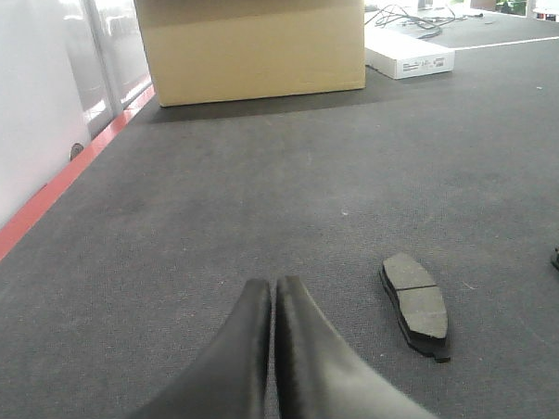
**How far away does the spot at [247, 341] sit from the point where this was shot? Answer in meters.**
Somewhere near 0.086m.

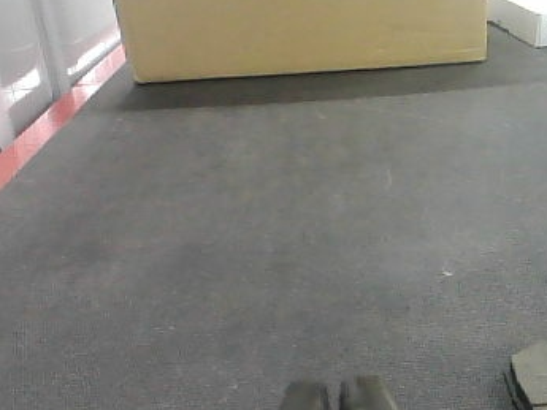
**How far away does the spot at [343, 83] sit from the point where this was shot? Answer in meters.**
Somewhere near 0.956m.

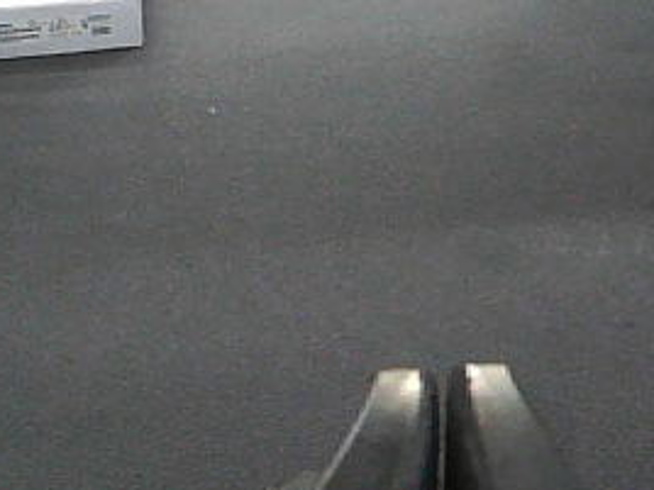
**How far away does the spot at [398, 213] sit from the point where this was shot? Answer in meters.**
Somewhere near 0.694m.

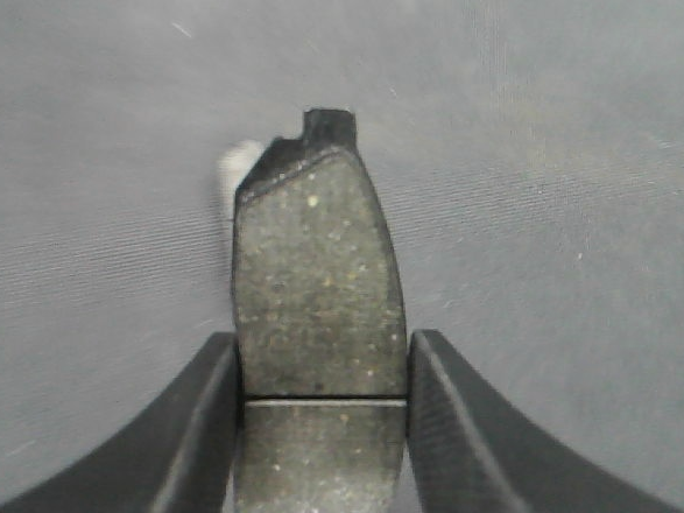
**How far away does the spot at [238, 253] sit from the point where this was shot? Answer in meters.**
Somewhere near 0.130m.

